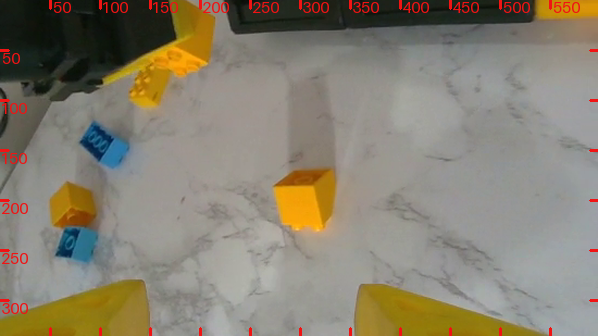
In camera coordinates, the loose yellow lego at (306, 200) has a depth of 28 cm.
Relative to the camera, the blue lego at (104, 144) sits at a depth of 46 cm.
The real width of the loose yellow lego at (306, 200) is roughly 4 cm.
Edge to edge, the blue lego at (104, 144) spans 3 cm.
